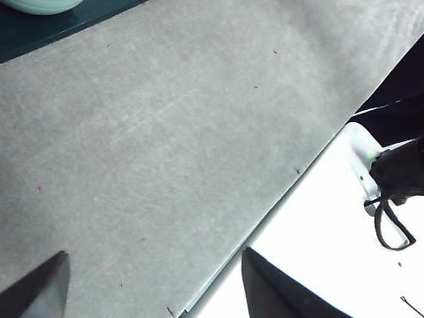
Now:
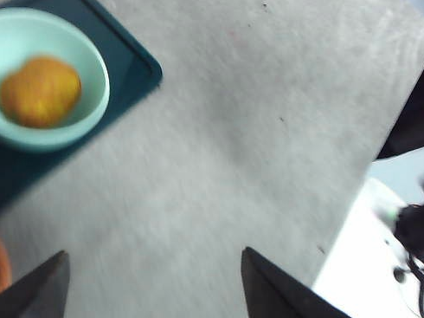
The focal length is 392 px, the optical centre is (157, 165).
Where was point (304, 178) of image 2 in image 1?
[289, 108]
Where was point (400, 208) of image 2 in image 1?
[378, 151]
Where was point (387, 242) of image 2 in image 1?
[361, 177]
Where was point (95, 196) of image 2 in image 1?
[82, 76]
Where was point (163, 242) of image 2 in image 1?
[145, 131]
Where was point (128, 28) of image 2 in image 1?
out of view
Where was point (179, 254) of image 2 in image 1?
[159, 145]
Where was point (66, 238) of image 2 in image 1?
[48, 106]
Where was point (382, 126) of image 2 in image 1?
[371, 80]
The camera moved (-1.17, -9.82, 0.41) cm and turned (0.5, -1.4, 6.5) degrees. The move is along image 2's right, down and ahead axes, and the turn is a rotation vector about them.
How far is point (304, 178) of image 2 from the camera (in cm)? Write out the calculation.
Same point in image 1: (289, 108)
Lens distortion: small
Corrected for the turn = (289, 108) rotated by (-0.5, 1.4, -6.5) degrees = (292, 96)
Disparity in y = 96 − 178 = -82 px
Pixels from centre = 96 − 165 = -69 px
Depth = (focal length × move down − pixels from centre × move ahead) / disparity = (392 × (-9.82) − (-69) × 0.41) / (-82) = (-3849.44 − (-28.29)) / (-82) = -3821.15 / (-82) = 46.6 cm
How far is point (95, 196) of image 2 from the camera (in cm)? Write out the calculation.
Same point in image 1: (82, 76)
Lens distortion: small
Corrected for the turn = (82, 76) rotated by (-0.5, 1.4, -6.5) degrees = (83, 88)
Disparity in y = 88 − 196 = -108 px
Pixels from centre = 88 − 165 = -77 px
Depth = (focal length × move down − pixels from centre × move ahead) / disparity = (392 × (-9.82) − (-77) × 0.41) / (-108) = (-3849.44 − (-31.57)) / (-108) = -3817.87 / (-108) = 35.4 cm
